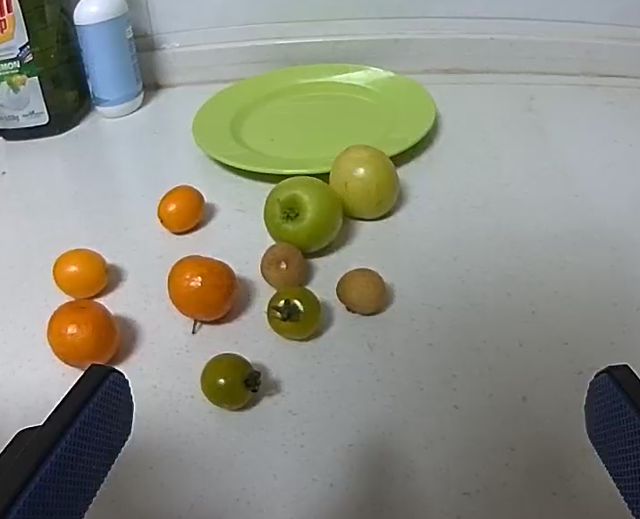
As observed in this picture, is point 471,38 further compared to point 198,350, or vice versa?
point 471,38

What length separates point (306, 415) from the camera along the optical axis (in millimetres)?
272

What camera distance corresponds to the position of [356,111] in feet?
1.692

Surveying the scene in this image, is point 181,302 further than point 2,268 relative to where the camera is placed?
No

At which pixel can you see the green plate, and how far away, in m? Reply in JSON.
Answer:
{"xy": [315, 117], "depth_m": 0.515}

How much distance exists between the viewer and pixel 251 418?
27.3cm

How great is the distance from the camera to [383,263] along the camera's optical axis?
356 millimetres

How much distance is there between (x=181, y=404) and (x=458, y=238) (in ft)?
0.688

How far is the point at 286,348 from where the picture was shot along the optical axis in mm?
308

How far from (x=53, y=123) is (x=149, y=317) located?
0.330m

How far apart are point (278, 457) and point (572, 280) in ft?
0.693

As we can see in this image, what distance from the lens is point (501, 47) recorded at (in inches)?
22.29

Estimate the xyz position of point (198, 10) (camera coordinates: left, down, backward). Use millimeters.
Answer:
(143, -281, -575)

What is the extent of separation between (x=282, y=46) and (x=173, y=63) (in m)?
0.132

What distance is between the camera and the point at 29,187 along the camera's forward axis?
470 mm

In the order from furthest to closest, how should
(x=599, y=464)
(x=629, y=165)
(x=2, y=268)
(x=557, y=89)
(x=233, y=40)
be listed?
(x=233, y=40) > (x=557, y=89) > (x=629, y=165) > (x=2, y=268) > (x=599, y=464)

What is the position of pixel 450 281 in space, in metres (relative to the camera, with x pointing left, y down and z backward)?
(-0.081, 0.015, -0.338)

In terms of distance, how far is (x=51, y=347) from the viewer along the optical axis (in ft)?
0.950
